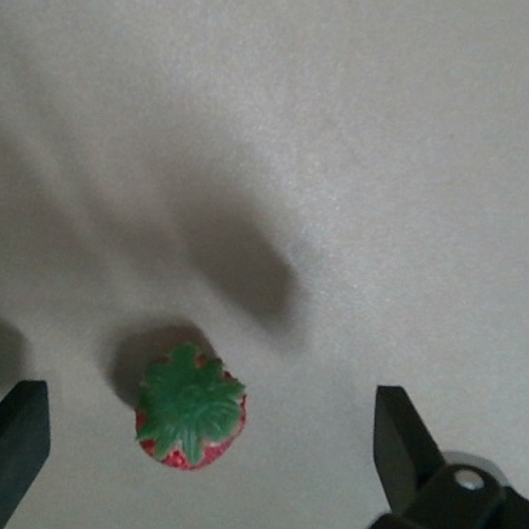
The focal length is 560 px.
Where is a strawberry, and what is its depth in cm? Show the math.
Position in the image: (190, 412)
Opposite edges: (149, 454), (222, 366)
Size in the image = √((222 - 149)² + (454 - 366)²) = 114 px
Physical size ≈ 3.0 cm
Depth = focal length × physical size / size in the image = 560 × 3.0 / 114 = 14.7 cm
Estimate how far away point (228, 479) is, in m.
0.185
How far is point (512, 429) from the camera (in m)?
0.211
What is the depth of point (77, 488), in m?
0.172
